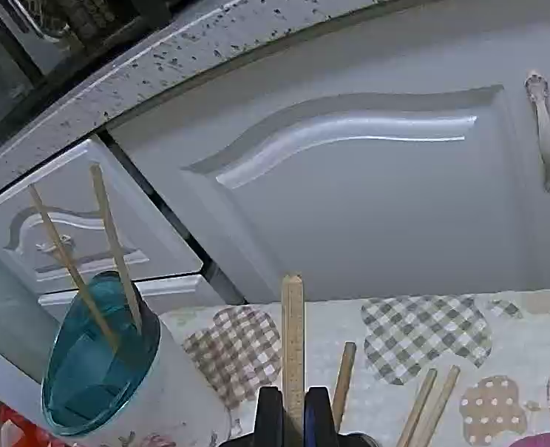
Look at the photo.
Give the depth of the single chopstick at (293,426) relative to the camera.
Options: 0.9 in | 4.3 in | 2.5 in | 1.5 in
-> 4.3 in
Can you tell how far the spot at pixel (157,81) is from the camera?
Options: 14.7 in | 9.8 in | 6.5 in
-> 14.7 in
Of the spot at pixel (270,237) and the spot at pixel (548,4), is the latter farther from the camera?
Options: No | Yes
-> No
How far off is the spot at pixel (157,81) from the spot at pixel (270,237)?
Options: 8.5 in | 4.5 in | 2.4 in | 16.2 in
-> 8.5 in
depth of the spot at pixel (397,288)
Options: 5.6 in | 10.4 in | 3.0 in | 19.4 in
-> 19.4 in
please estimate depth for the spot at pixel (111,118)
Options: 10.7 in | 16.5 in
-> 16.5 in
what is distance of the spot at pixel (447,230) to the camera
Options: 10.5 in | 16.3 in
-> 16.3 in
What is the distance between the camera and the spot at pixel (174,382)?
Options: 11.6 in | 6.8 in
-> 11.6 in
